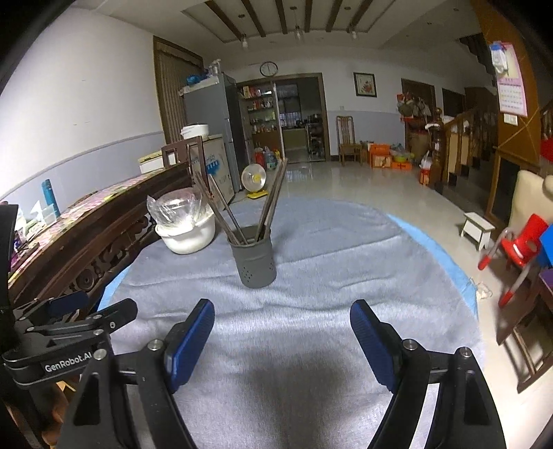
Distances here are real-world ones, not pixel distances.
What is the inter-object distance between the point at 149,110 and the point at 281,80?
3.10 meters

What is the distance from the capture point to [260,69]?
3.27 meters

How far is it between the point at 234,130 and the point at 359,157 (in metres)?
2.63

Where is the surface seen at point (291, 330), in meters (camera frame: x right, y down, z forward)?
(0.018, 0.133, 0.307)

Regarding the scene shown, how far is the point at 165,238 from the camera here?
0.50 m

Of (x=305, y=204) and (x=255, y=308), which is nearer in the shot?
(x=255, y=308)

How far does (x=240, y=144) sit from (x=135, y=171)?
1.71 metres

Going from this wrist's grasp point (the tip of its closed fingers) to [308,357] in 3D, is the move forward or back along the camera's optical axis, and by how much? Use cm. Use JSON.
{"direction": "forward", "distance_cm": 13.4}

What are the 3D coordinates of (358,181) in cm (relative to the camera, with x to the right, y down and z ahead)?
(116.9, -92.6, 291.7)

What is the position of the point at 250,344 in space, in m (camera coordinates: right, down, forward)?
(-0.045, 0.153, 0.292)

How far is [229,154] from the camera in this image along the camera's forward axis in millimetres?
2627

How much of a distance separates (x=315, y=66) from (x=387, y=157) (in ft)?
7.83

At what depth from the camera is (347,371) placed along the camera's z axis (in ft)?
0.77

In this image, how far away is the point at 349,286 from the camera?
1.217 ft

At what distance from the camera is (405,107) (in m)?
3.30

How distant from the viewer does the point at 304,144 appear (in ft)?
15.15

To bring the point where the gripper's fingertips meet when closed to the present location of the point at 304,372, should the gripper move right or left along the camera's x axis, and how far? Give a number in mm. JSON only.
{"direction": "right", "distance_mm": 31}

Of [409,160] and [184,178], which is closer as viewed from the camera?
[184,178]

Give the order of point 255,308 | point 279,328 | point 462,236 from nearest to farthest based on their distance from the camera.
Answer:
point 279,328 → point 255,308 → point 462,236

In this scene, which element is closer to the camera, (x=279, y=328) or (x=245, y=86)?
(x=279, y=328)

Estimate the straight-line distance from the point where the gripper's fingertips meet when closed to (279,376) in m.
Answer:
0.18

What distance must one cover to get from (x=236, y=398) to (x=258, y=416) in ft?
0.13

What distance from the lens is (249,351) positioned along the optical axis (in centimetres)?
28.1

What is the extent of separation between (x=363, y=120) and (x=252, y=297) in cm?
461.3

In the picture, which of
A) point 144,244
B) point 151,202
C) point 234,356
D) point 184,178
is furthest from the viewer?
point 184,178

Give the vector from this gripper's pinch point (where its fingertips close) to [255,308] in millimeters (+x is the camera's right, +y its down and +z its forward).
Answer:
(-44, 76, 227)

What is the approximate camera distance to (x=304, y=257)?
1.526 ft
